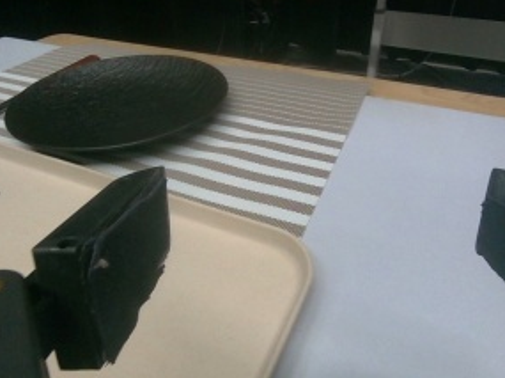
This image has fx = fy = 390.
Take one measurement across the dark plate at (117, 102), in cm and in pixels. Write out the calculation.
Physical span: about 20.3 cm
Edges: (5, 121), (225, 84)
Span in pixels = sqrt((225 - 5)^2 + (121 - 84)^2) = 223 px
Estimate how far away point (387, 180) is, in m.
0.308
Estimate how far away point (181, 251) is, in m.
0.245
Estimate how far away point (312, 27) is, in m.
1.889
